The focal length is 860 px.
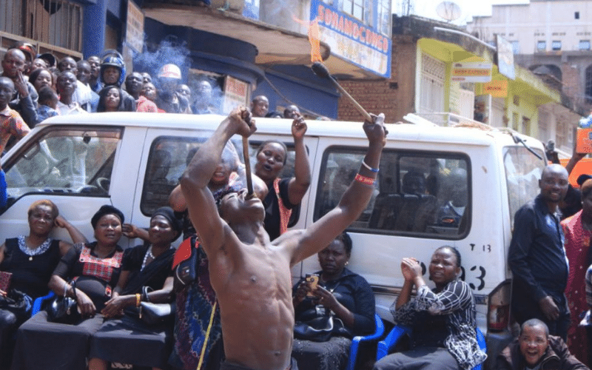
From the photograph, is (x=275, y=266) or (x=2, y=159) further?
(x=2, y=159)

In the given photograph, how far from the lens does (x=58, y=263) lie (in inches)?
220

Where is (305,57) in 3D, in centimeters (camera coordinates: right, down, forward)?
(15, -210, 1409)

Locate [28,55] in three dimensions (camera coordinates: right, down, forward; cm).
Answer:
(-248, -120, 796)

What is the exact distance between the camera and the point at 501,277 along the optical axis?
5.02 m

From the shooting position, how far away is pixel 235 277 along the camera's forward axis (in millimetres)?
3512

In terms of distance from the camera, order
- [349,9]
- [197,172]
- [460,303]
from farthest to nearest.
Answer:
1. [349,9]
2. [460,303]
3. [197,172]

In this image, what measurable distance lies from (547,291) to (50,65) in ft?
18.6

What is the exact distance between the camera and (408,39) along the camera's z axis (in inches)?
768

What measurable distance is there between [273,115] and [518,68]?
18.9 m

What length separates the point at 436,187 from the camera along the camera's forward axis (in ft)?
16.9

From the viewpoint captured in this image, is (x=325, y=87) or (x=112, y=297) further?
(x=325, y=87)

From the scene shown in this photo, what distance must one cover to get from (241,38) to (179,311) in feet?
28.8

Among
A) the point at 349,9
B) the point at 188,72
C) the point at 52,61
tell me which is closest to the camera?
the point at 52,61

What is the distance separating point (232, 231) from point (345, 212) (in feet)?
1.84

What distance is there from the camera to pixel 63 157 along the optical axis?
5664 millimetres

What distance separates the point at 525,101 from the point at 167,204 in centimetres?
2679

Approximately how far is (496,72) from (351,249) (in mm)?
19160

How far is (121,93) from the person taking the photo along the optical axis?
295 inches

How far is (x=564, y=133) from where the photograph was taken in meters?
37.3

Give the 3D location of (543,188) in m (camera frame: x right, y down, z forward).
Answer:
(1.57, 0.02, 5.46)

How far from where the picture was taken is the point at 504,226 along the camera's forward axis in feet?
16.8

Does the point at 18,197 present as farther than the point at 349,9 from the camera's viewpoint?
No
